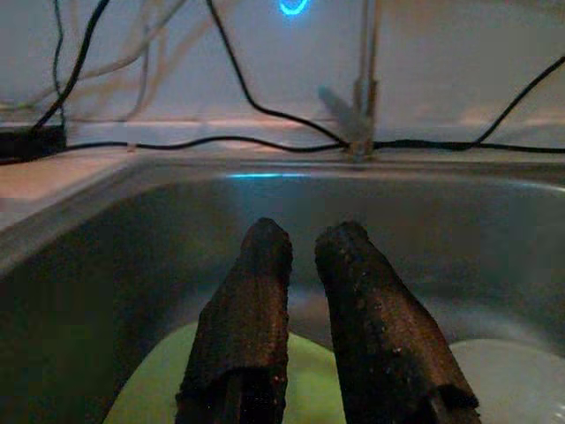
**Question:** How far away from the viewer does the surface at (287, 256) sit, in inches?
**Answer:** approx. 3.5in

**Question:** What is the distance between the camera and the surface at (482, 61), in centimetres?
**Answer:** approx. 41.0cm

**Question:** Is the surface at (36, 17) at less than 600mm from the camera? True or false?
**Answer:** true

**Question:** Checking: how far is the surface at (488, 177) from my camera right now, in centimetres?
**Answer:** approx. 36.2cm

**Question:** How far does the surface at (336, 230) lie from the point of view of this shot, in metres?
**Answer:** approx. 0.096m

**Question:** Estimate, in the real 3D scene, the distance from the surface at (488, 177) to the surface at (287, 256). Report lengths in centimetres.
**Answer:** approx. 34.8cm

